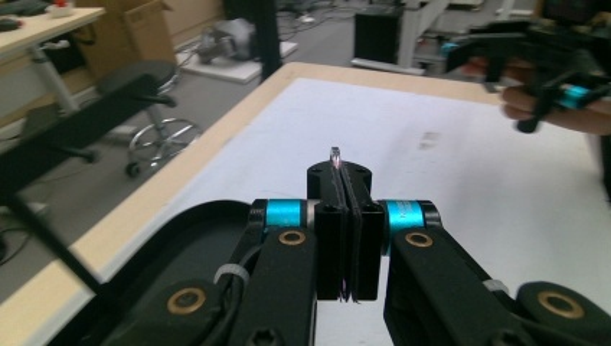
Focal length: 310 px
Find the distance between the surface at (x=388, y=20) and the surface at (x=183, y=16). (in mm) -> About 1871 mm.
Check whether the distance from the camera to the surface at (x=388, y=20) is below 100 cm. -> Nope
